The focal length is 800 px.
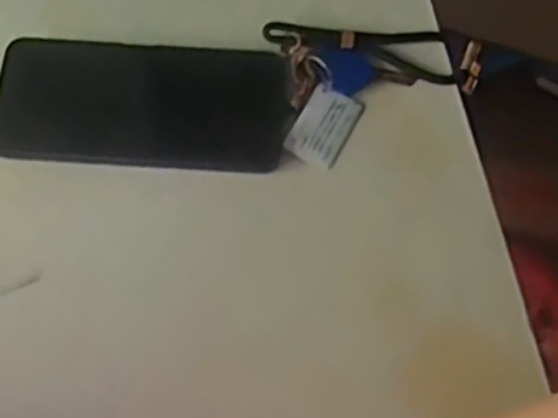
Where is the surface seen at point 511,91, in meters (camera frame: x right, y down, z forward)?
(0.261, -0.133, 0.890)

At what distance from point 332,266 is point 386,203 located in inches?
1.82

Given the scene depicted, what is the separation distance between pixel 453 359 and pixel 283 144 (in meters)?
0.149

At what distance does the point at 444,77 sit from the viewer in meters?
0.481

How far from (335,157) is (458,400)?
0.147 meters

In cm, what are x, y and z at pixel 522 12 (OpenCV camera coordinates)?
(43.9, -35.5, 142.3)

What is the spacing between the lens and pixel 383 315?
1.370 feet

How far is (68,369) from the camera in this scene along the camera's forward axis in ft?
1.328

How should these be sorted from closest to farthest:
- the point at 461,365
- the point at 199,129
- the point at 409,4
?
the point at 461,365
the point at 199,129
the point at 409,4

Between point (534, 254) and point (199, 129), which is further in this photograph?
point (534, 254)

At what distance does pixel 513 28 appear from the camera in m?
1.489

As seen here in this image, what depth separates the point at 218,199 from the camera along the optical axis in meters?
0.438

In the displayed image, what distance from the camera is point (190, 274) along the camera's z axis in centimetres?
42.6

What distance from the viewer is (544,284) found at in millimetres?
1010

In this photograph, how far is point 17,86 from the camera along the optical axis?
1.529 feet

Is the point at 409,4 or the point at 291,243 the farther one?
the point at 409,4

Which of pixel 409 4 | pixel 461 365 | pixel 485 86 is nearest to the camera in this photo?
pixel 461 365

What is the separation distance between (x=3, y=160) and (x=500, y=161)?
665mm

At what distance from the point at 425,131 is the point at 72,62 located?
8.32 inches

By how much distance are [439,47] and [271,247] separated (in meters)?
0.166

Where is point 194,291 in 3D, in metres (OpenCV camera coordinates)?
(-0.045, 0.044, 0.426)

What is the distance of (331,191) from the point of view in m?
0.443

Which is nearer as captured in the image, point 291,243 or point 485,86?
point 291,243
